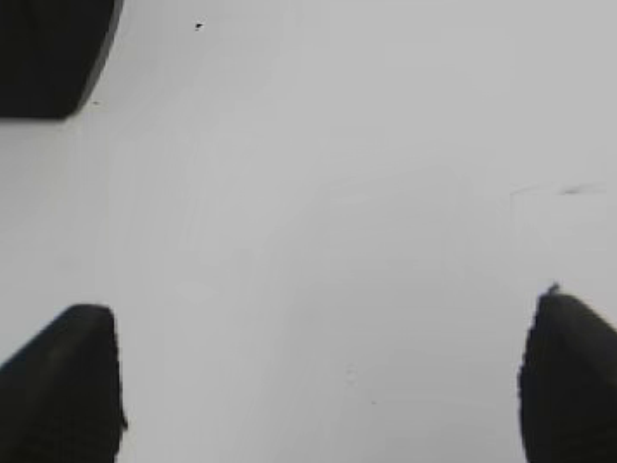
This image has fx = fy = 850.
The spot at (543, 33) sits 449 millimeters from the camera.
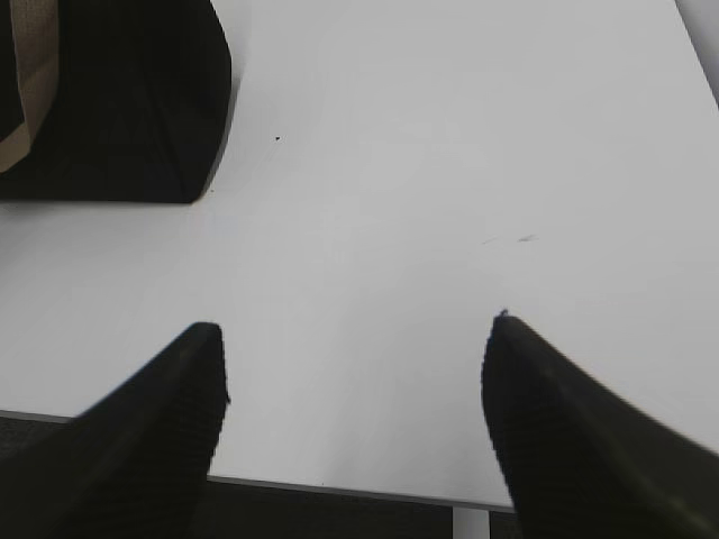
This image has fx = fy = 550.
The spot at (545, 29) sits 529 millimeters from the camera.
